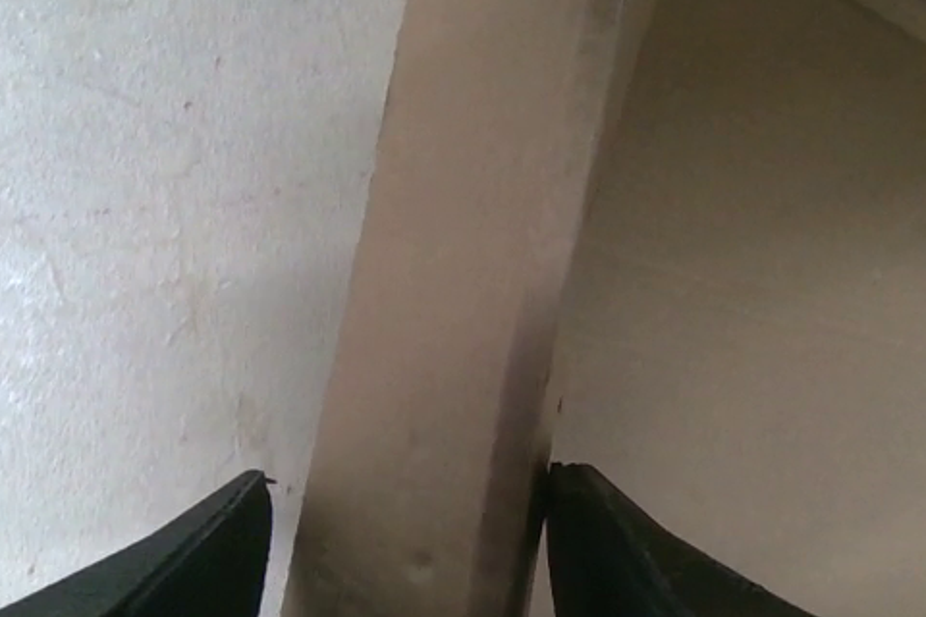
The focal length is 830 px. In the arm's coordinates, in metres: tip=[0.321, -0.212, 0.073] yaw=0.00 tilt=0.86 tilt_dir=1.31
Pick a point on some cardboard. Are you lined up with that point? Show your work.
Cardboard: at (402, 614)
Spot straight below the gripper: (419, 478)
Offset right in the image ≈ -0.009 m
Offset up in the image ≈ -0.015 m
Image right, in the arm's axes = (cos(yaw), sin(yaw)) = (cos(0.00), sin(0.00)) = (1.000, 0.000)
Image up, in the arm's axes = (-sin(yaw), cos(yaw)) = (0.000, 1.000)
Move = offset right × image right + offset up × image up = -0.009 × (1.000, 0.000) + (-0.015) × (0.000, 1.000) = (-0.009, -0.015) m
Goal = tip + move = (0.321, -0.212) + (-0.009, -0.015) = (0.312, -0.227) m
Length of the move = √((-0.009)² + (-0.015)²) = 0.017 m
Lined up (within 0.02 m)? 0.017 < 0.02, so yes
